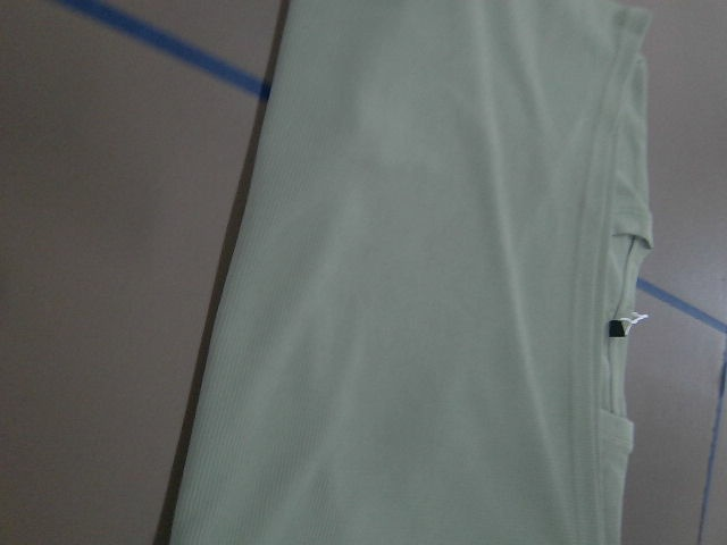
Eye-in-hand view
Query: Farther one, the point at (x=42, y=199) or the point at (x=667, y=68)?
Result: the point at (x=667, y=68)
Query: Camera-to-point at (x=49, y=401) range? Roughly is fine.
Result: 22cm
Query: At what distance from the camera does the point at (x=132, y=41) appear? Roughly is fine.
Result: 24cm
Query: What distance is the point at (x=44, y=422) from the camera at? Roughly is fine.
Result: 22cm
Query: closer to camera: the point at (x=464, y=39) or the point at (x=226, y=462)?
Result: the point at (x=226, y=462)
